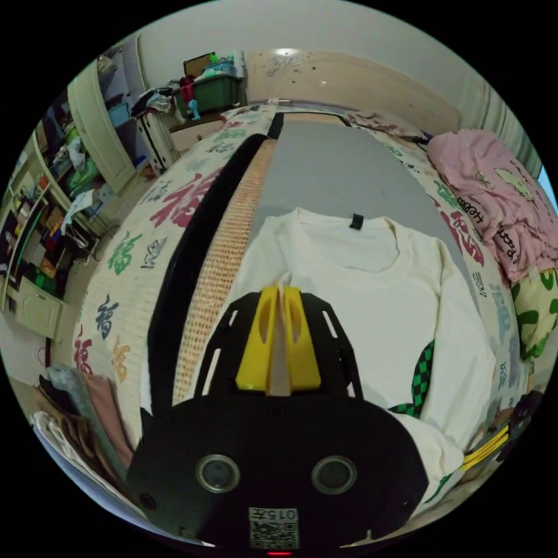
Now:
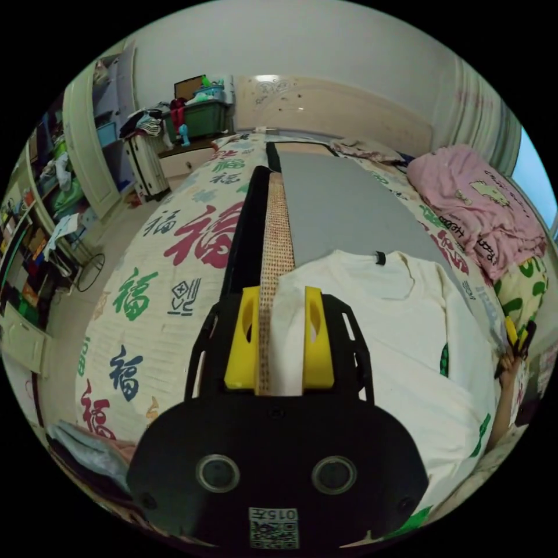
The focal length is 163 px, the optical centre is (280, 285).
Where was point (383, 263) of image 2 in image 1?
[359, 227]
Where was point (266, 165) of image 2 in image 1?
[265, 133]
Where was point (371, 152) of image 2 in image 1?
[388, 125]
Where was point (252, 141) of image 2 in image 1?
[262, 112]
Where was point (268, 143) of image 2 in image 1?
[277, 113]
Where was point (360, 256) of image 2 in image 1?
[330, 218]
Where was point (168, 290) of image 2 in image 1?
[145, 249]
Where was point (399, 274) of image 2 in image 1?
[378, 241]
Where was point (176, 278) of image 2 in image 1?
[153, 238]
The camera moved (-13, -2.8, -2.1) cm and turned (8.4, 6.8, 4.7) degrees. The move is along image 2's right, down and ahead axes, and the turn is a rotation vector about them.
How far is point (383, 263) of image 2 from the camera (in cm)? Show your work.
In image 1: (359, 227)
Lens distortion: too large to triangulate
Depth: about 33.2 cm
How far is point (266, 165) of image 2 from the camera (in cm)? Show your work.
In image 1: (265, 133)
Lens distortion: too large to triangulate
Depth: about 69.0 cm
